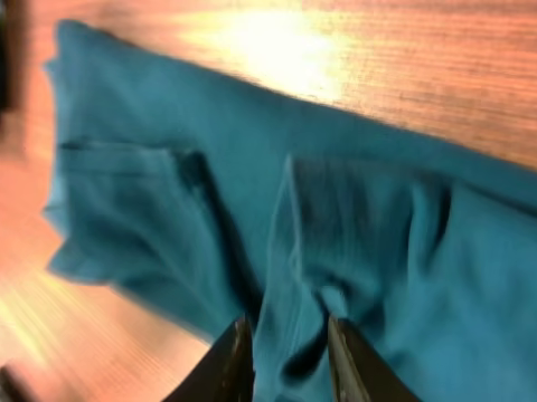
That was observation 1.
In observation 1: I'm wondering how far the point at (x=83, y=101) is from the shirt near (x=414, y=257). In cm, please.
28.9cm

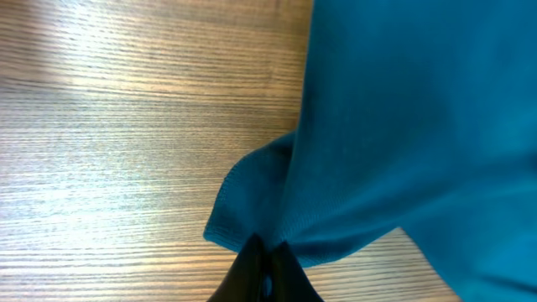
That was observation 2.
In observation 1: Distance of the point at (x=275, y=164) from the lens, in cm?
21.2cm

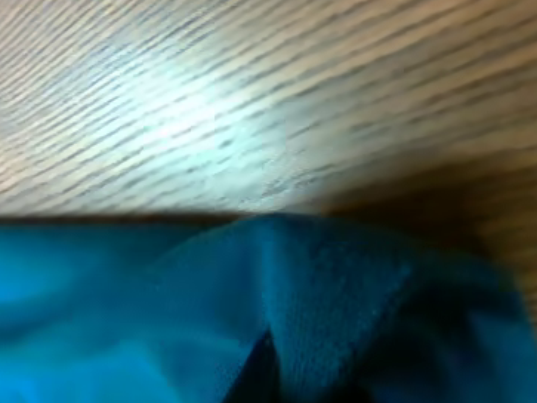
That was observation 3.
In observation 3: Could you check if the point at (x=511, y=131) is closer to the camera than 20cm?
yes

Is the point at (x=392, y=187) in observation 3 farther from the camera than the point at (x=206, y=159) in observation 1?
no

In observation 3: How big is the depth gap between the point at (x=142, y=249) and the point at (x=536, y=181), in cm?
6.7cm

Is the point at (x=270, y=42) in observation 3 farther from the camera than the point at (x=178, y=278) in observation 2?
no

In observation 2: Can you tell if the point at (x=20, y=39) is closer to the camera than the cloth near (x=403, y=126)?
yes

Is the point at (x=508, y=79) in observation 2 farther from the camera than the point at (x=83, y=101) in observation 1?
no

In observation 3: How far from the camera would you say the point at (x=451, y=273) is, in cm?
9.3cm

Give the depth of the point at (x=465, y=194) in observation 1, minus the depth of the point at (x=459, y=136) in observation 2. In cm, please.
-7.7cm

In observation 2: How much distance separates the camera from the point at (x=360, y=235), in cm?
24.6cm

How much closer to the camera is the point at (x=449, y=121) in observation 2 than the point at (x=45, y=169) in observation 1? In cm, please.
20.7cm

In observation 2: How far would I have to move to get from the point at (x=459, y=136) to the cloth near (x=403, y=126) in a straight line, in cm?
5.8cm

